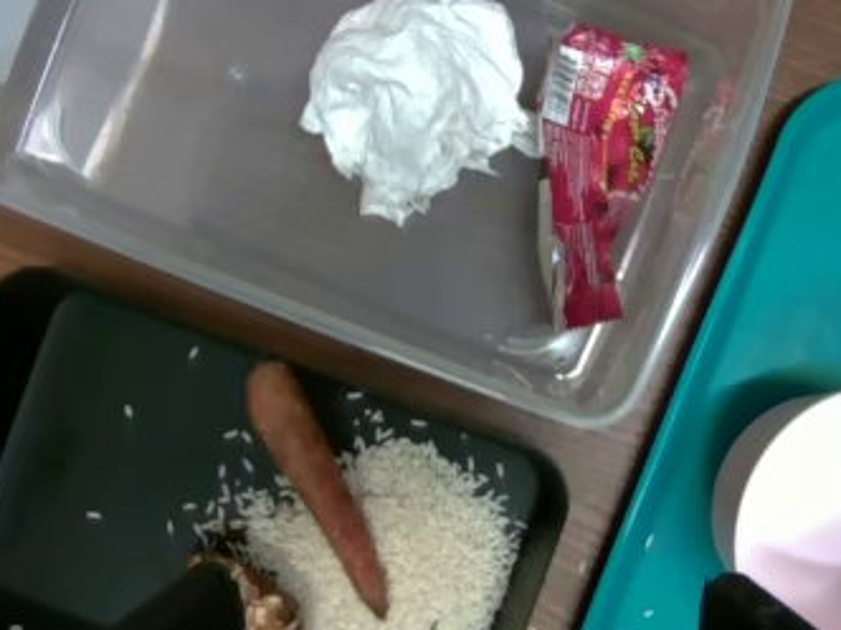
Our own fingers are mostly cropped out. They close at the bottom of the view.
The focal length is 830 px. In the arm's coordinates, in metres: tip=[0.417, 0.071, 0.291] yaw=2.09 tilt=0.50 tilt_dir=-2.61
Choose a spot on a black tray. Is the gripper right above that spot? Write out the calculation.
Black tray: pixel (6, 562)
Spot straight below the gripper: (477, 414)
Offset right in the picture: about -0.226 m
Offset up in the picture: about -0.075 m
Picture right, in the arm's axes = (cos(yaw), sin(yaw)) = (cos(2.09), sin(2.09)) = (-0.496, 0.868)
Picture up, in the arm's axes = (-sin(yaw), cos(yaw)) = (-0.868, -0.496)
Move = offset right * picture right + offset up * picture up = -0.226 * (-0.496, 0.868) + (-0.075) * (-0.868, -0.496) = (0.177, -0.159) m
Goal = tip + move = (0.417, 0.071) + (0.177, -0.159) = (0.594, -0.088) m
Length of the move = sqrt(0.177^2 + (-0.159)^2) = 0.238 m
Lined up (within 0.02 m)? 0.238 >= 0.02, so no
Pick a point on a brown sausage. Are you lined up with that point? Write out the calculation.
Brown sausage: pixel (277, 403)
Spot straight below the gripper: (477, 414)
Offset right in the picture: about -0.089 m
Offset up in the picture: about 0.006 m
Picture right, in the arm's axes = (cos(yaw), sin(yaw)) = (cos(2.09), sin(2.09)) = (-0.496, 0.868)
Picture up, in the arm's axes = (-sin(yaw), cos(yaw)) = (-0.868, -0.496)
Move = offset right * picture right + offset up * picture up = -0.089 * (-0.496, 0.868) + 0.006 * (-0.868, -0.496) = (0.039, -0.080) m
Goal = tip + move = (0.417, 0.071) + (0.039, -0.080) = (0.456, -0.009) m
Length of the move = sqrt(0.039^2 + (-0.080)^2) = 0.089 m
Lined up (within 0.02 m)? 0.089 >= 0.02, so no
